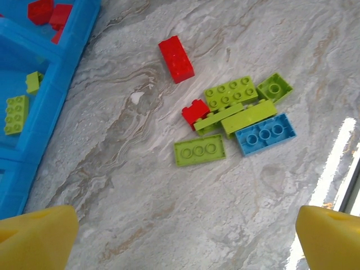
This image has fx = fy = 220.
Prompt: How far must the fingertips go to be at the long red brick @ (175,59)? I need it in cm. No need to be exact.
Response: About 26 centimeters

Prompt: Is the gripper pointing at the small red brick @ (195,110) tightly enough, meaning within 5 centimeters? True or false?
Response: True

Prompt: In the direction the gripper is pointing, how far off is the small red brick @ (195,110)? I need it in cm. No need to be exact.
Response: About 19 centimeters

